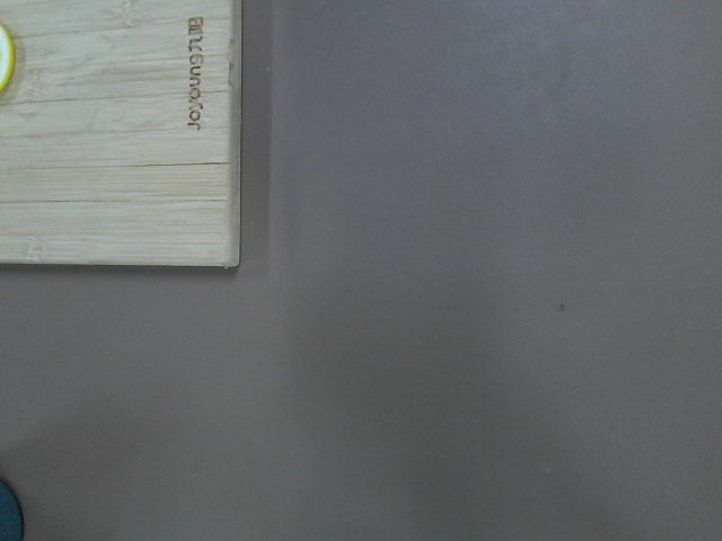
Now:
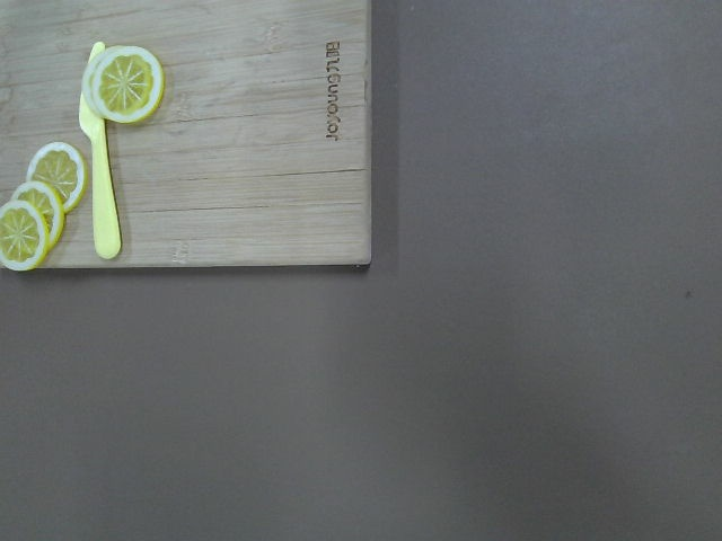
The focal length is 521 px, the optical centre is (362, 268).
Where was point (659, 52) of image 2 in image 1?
[543, 43]
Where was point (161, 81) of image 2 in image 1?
[10, 56]
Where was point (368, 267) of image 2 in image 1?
[236, 269]
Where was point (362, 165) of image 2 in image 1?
[226, 157]
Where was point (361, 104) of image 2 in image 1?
[225, 89]
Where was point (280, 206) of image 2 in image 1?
[139, 201]
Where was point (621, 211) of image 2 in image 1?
[497, 216]
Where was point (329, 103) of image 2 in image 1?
[191, 87]
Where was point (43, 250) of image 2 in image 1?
out of view
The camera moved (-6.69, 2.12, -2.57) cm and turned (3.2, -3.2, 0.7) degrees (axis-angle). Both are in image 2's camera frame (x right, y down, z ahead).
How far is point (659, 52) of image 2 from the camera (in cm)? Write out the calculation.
Match in image 1: (543, 43)
Lens distortion: small
Without the rotation = (543, 43) rotated by (-3.2, 3.2, -0.7) degrees = (569, 70)
Disparity in x = 569 - 659 = -90 px
Pixels from centre = 569 - 362 = 207 px
Depth = (focal length · move right - pixels from centre · move ahead) / disparity = (521 · (-6.69) - 207 · (-2.57)) / (-90) = (-3485.49 - (-531.99)) / (-90) = -2953.5 / (-90) = 32.8 cm
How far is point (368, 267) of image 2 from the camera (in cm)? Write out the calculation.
Match in image 1: (236, 269)
Lens distortion: small
Without the rotation = (236, 269) rotated by (-3.2, 3.2, -0.7) degrees = (266, 299)
Disparity in x = 266 - 368 = -102 px
Pixels from centre = 266 - 362 = -96 px
Depth = (focal length · move right - pixels from centre · move ahead) / disparity = (521 · (-6.69) - (-96) · (-2.57)) / (-102) = (-3485.49 - 246.72) / (-102) = -3732.21 / (-102) = 36.6 cm
